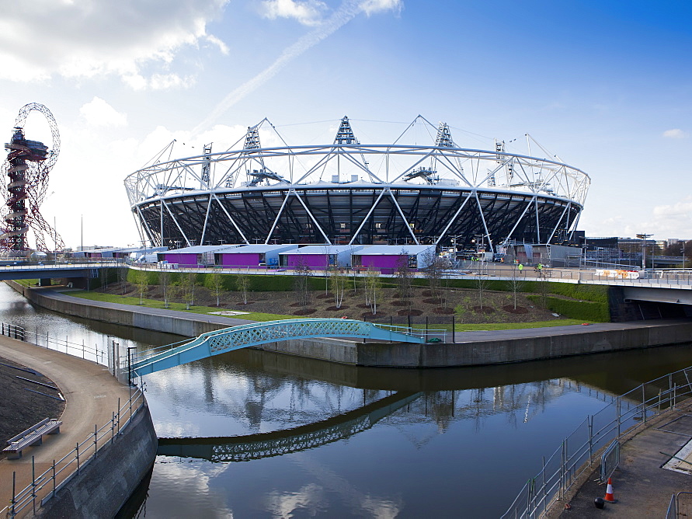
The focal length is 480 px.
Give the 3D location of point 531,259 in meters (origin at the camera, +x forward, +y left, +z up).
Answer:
(54.92, -20.99, -0.05)

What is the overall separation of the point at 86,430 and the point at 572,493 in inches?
418

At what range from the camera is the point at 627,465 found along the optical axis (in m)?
10.3

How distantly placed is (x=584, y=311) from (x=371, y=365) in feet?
49.0

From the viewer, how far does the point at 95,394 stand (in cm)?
1392

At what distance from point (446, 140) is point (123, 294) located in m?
48.2

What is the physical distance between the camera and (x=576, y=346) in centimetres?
2497

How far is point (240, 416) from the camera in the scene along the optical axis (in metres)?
17.3

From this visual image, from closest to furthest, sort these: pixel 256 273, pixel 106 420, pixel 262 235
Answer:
pixel 106 420
pixel 256 273
pixel 262 235

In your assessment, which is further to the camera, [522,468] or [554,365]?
[554,365]

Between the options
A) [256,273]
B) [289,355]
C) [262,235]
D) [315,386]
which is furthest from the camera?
[262,235]

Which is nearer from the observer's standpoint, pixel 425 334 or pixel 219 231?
pixel 425 334

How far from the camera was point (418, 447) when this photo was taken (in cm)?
1503

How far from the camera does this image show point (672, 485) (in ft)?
30.8

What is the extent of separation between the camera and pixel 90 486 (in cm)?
958

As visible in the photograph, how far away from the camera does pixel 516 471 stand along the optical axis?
1334cm

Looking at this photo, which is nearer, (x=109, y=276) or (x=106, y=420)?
(x=106, y=420)

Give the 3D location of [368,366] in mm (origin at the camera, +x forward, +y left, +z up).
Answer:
(22957, -1067, -5077)

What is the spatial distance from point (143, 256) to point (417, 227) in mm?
35279

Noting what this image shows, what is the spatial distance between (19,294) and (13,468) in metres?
60.5

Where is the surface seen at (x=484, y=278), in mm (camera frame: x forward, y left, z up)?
(34939, -9958, -1373)

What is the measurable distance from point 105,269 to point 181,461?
43242 mm

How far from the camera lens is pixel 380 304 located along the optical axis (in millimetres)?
32196
